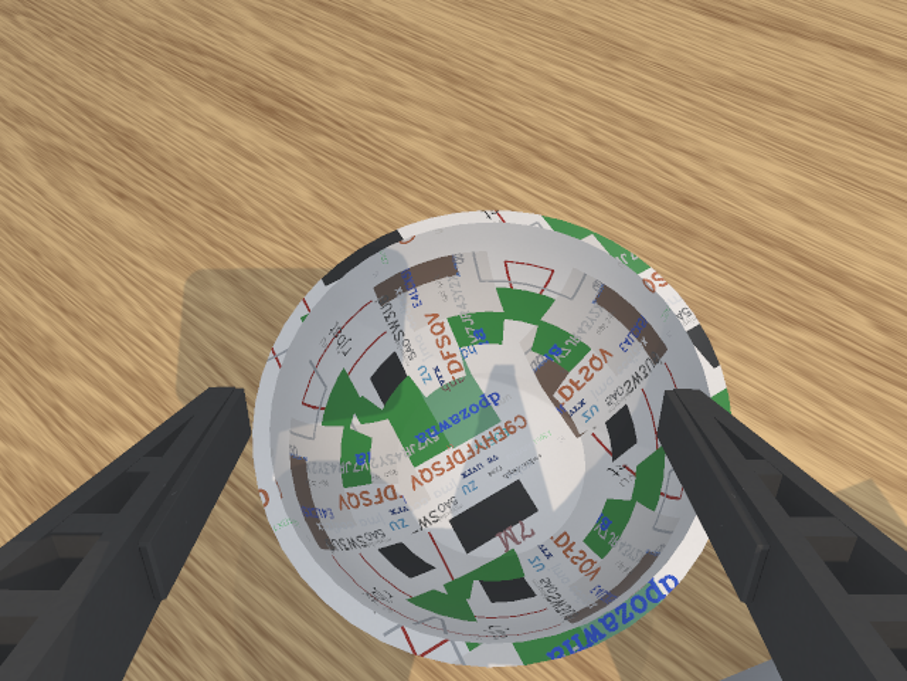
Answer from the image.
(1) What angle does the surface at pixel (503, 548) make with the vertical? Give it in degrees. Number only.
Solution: 89
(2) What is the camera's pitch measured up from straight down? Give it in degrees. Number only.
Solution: 27
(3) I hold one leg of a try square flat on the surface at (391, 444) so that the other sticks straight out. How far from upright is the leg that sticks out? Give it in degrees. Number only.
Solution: 45
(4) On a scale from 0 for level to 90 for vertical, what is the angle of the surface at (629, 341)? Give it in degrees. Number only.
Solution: 70
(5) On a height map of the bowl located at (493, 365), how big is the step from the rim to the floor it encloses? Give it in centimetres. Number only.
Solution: 5.2
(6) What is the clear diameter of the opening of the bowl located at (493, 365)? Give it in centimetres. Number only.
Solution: 10.7
